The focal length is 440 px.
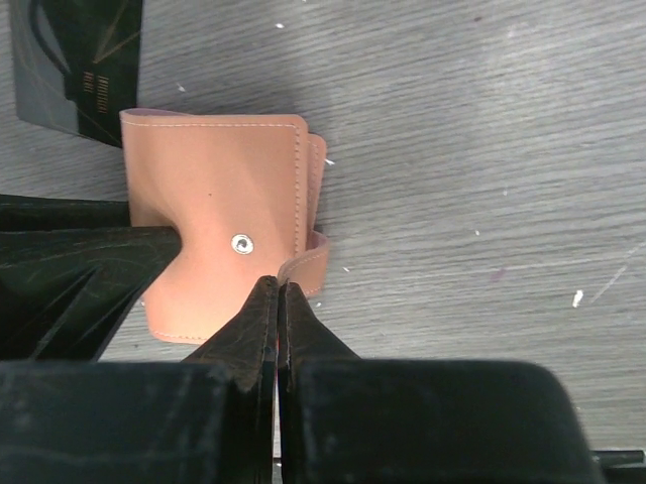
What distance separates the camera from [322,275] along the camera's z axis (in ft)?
0.632

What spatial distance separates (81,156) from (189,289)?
0.247 feet

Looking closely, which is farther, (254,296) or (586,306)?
(586,306)

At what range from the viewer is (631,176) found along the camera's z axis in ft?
0.556

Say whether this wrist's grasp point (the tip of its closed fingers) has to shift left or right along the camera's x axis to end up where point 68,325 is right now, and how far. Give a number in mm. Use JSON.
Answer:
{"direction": "left", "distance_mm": 74}

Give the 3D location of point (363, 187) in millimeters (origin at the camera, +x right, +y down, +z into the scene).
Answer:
(16, -22, 179)

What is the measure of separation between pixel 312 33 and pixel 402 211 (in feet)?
0.251

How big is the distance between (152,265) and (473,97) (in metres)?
0.138

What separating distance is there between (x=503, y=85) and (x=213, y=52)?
0.105 meters

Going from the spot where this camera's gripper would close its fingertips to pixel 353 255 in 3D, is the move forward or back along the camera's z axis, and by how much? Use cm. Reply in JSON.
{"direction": "forward", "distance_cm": 4.5}

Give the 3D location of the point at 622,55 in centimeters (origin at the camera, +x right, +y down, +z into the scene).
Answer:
(9.9, -6.2, 15.2)

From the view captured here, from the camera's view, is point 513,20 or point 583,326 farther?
point 583,326

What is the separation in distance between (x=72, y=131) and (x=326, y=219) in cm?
11.5

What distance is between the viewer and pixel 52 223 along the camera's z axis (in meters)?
0.150

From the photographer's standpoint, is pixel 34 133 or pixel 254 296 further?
pixel 34 133

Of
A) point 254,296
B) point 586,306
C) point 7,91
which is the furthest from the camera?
point 586,306

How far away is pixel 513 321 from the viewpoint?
202 millimetres

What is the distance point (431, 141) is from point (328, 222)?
5.2cm

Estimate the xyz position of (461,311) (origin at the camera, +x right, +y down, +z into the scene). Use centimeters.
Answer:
(6.2, 3.1, 20.2)

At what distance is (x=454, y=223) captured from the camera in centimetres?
18.3

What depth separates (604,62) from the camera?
0.153 meters

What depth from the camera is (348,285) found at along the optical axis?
20.1 centimetres

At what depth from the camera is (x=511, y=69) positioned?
0.156m

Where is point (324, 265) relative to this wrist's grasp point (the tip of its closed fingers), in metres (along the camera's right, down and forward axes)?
(0.016, -0.007, 0.042)

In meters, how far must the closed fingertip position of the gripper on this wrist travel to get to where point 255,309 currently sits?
0.036

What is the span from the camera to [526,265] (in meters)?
0.189

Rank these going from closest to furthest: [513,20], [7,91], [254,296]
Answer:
[254,296]
[513,20]
[7,91]
